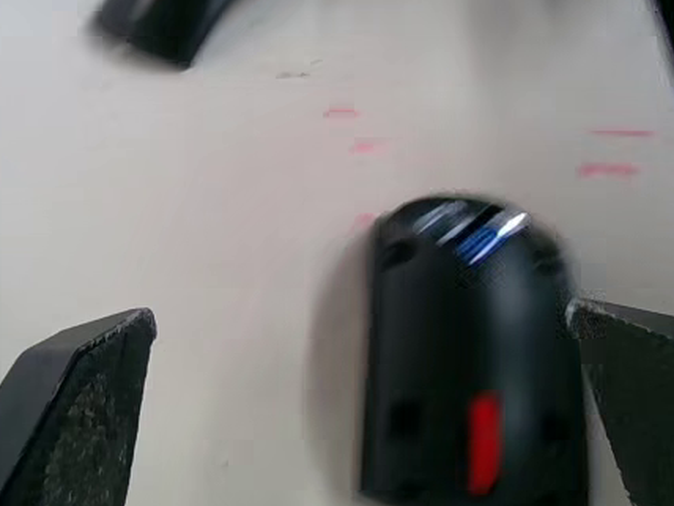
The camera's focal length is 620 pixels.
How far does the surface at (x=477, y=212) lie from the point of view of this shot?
roughly 190 millimeters
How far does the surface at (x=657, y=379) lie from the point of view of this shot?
roughly 80 millimeters
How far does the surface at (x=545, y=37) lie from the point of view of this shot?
roughly 272 millimeters
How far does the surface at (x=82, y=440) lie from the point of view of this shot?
roughly 69 millimeters
